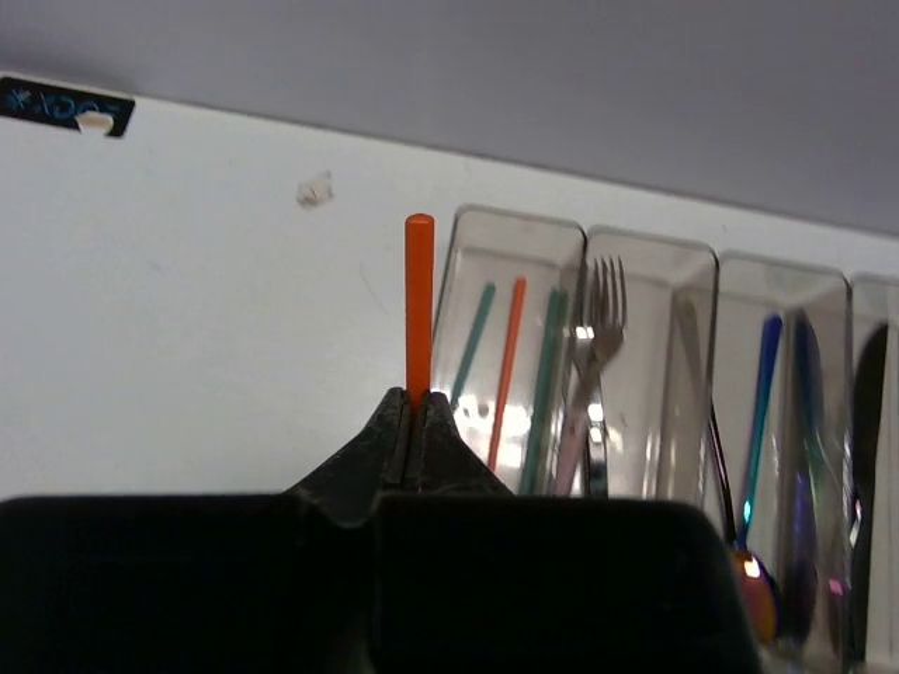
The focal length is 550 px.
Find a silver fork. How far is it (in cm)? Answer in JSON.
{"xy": [607, 294], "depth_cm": 36.9}
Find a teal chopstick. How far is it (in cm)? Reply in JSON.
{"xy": [488, 291], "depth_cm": 38.1}
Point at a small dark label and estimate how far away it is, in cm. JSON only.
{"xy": [33, 101], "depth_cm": 41.8}
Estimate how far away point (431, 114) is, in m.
0.371
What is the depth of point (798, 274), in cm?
33.3
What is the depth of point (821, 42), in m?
0.260
